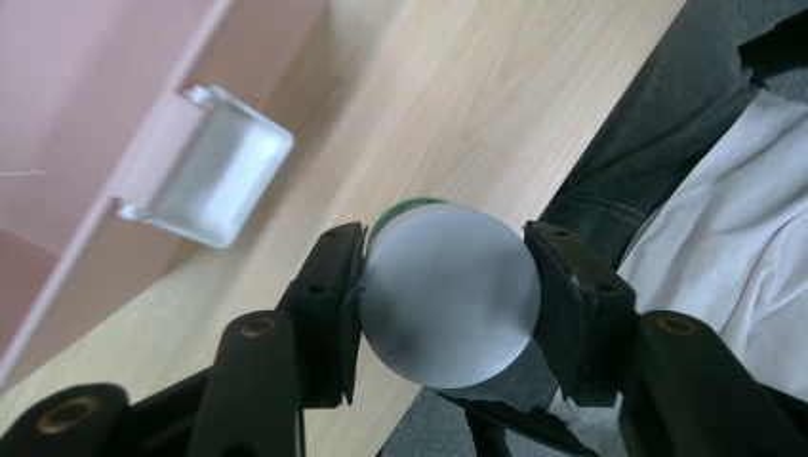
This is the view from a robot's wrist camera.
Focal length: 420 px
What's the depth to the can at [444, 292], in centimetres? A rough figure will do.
9 centimetres
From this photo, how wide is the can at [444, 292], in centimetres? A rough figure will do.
4 centimetres
